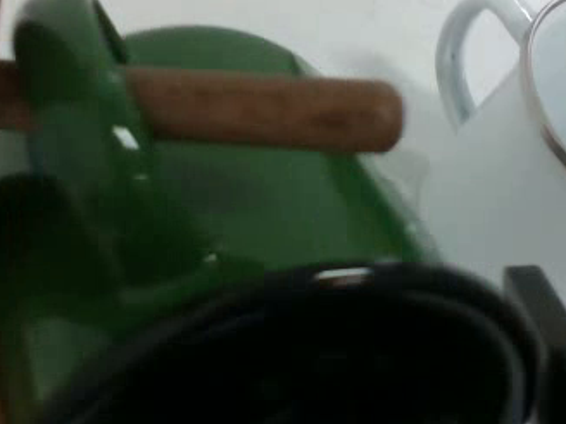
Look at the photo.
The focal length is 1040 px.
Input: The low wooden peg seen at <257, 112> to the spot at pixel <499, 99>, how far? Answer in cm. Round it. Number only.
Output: 18
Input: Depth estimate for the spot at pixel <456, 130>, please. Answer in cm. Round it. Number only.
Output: 36
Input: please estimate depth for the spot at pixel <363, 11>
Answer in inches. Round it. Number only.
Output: 15
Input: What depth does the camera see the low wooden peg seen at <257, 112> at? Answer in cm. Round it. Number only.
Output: 12
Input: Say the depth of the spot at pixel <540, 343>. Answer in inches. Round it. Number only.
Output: 6
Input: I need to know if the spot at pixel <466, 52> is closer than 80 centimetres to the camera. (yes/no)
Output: Yes
